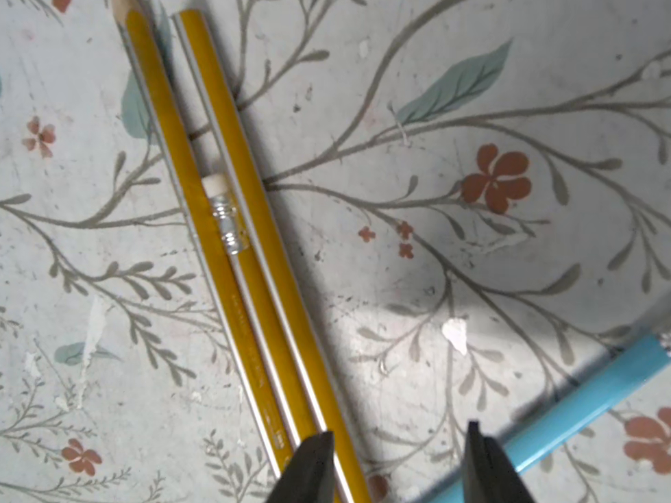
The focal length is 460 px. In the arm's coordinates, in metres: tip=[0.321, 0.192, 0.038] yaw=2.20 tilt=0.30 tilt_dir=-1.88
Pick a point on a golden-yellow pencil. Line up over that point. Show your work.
Golden-yellow pencil: at (251, 199)
Spot straight below the gripper: (427, 373)
Error right in the picture ≈ -0.044 m
Error up in the picture ≈ 0.045 m
Picture right, in the arm's axes = (cos(yaw), sin(yaw)) = (cos(2.20), sin(2.20)) = (-0.589, 0.808)
Picture up, in the arm's axes = (-sin(yaw), cos(yaw)) = (-0.808, -0.589)
Move = error right · picture right + error up · picture up = -0.044 · (-0.589, 0.808) + 0.045 · (-0.808, -0.589) = (-0.010, -0.062) m
Target = tip + move = (0.321, 0.192) + (-0.010, -0.062) = (0.311, 0.130) m
Distance to move = √((-0.010)² + (-0.062)²) = 0.063 m
Lined up already (within 0.02 m)? 0.063 ≥ 0.02, so no
